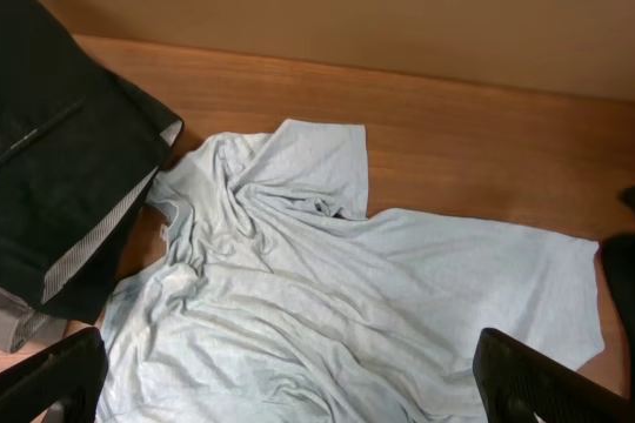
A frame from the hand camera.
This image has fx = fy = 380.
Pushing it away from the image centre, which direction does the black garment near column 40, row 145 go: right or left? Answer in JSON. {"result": "left"}
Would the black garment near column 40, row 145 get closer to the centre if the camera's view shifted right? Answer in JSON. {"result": "no"}
